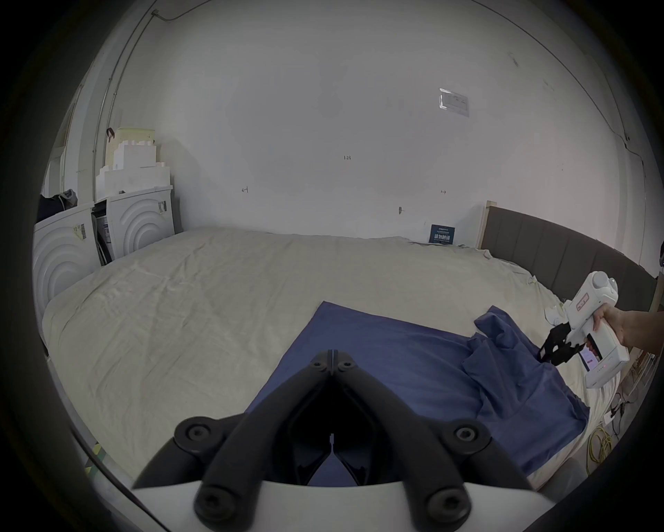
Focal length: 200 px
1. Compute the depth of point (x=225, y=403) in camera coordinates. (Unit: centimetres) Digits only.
20.8
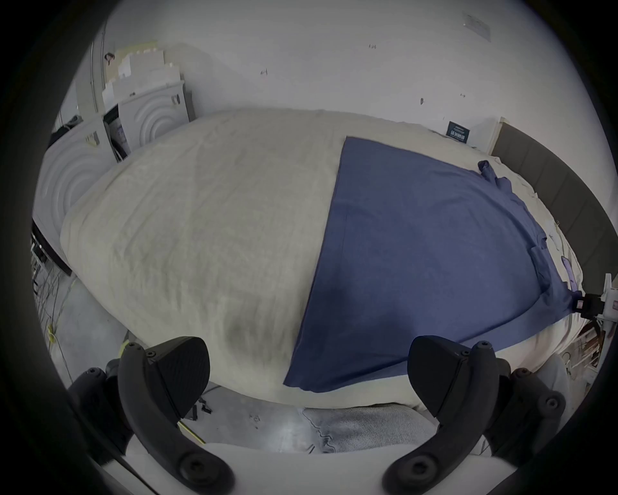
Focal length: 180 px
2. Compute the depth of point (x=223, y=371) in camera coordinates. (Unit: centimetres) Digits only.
12.0
